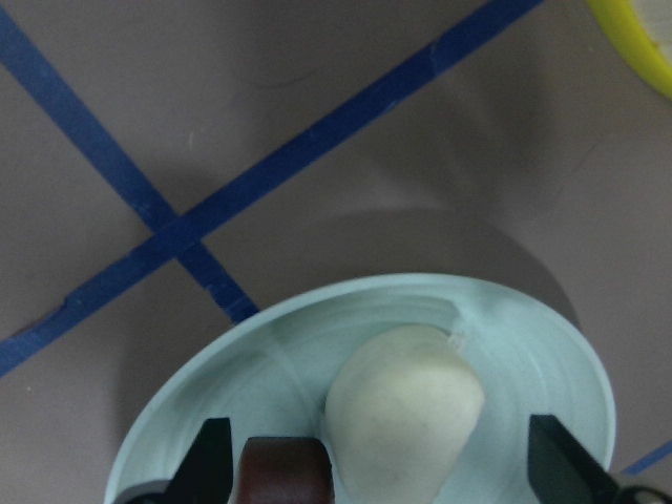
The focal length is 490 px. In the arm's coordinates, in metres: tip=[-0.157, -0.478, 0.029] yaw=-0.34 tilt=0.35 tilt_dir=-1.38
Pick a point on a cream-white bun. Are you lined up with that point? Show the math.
Cream-white bun: pixel (404, 404)
Where the gripper would land: (376, 428)
Gap right in the image ≈ 0.008 m
Gap up in the image ≈ 0.011 m
Image right, in the arm's axes = (cos(yaw), sin(yaw)) = (cos(-0.34), sin(-0.34)) = (0.943, -0.333)
Image up, in the arm's axes = (-sin(yaw), cos(yaw)) = (0.333, 0.943)
Move = gap right * image right + gap up * image up = 0.008 * (0.943, -0.333) + 0.011 * (0.333, 0.943) = (0.011, 0.008) m
Goal = tip + move = (-0.157, -0.478) + (0.011, 0.008) = (-0.146, -0.470) m
Distance to move = sqrt(0.011^2 + 0.008^2) = 0.014 m
Lined up (within 0.02 m)? 0.014 < 0.02, so yes
